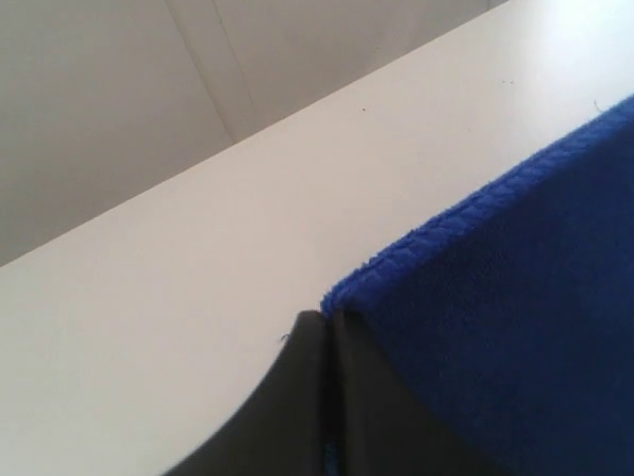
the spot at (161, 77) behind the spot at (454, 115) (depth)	22.2 cm
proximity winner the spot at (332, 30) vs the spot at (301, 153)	the spot at (301, 153)
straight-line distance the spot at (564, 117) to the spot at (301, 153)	21.2 cm
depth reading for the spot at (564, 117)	40.8 cm
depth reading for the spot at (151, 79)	65.0 cm
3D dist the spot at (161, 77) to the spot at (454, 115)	39.6 cm
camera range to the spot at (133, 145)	68.6 cm
